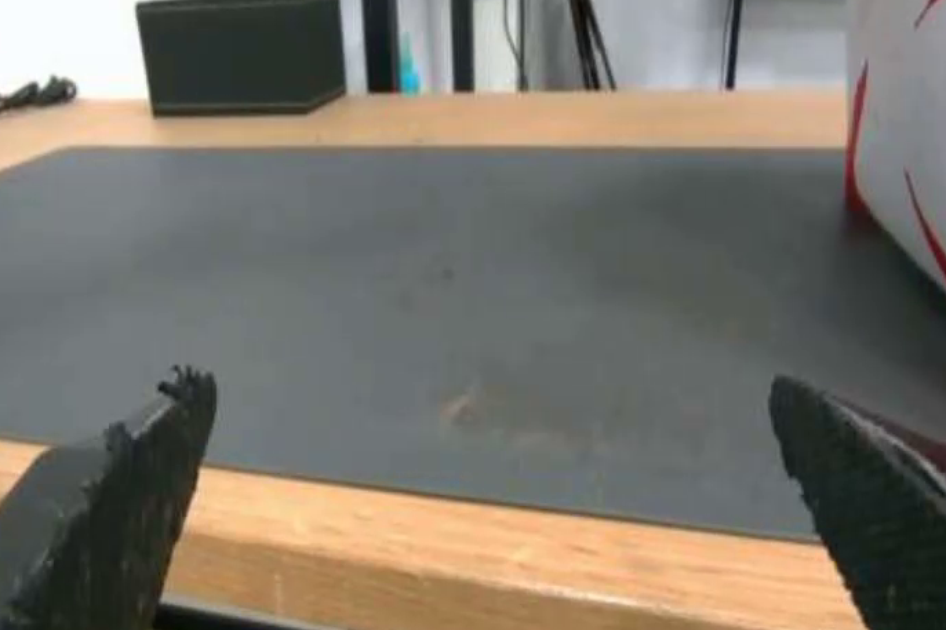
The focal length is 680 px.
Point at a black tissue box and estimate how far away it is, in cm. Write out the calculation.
Position in the image: (248, 53)
Edge pixels: (145, 62), (342, 47)
Apparent size = sqrt((342 - 145)^2 + (62 - 47)^2) = 198 px
Actual size ≈ 22.2 cm
Depth = focal length * actual size / apparent size = 680 * 22.2 / 198 = 76.2 cm
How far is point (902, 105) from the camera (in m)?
0.30
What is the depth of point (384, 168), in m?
0.56
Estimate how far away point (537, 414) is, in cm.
27.7
